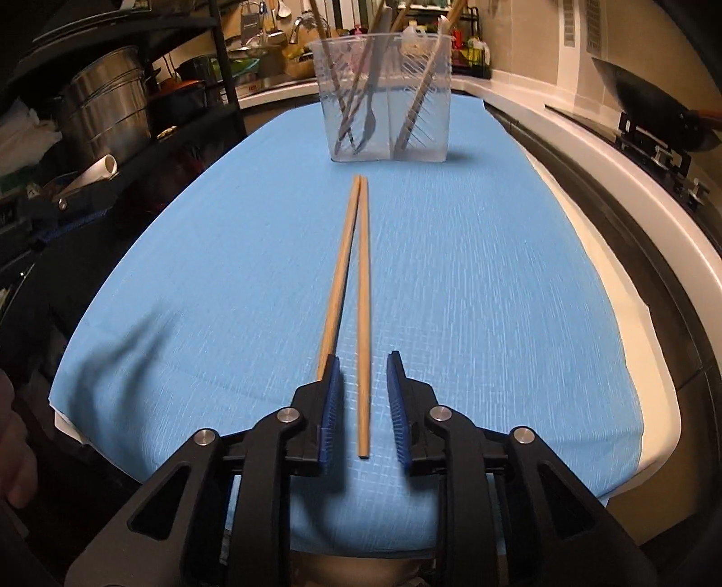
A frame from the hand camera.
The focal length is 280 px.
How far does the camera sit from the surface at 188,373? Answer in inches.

5.3 inches

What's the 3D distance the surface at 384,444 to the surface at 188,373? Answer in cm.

11.5 centimetres

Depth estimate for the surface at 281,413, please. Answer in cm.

7.7 centimetres

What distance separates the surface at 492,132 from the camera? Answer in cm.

36.9 centimetres

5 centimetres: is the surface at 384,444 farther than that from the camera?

yes

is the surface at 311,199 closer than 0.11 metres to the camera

no

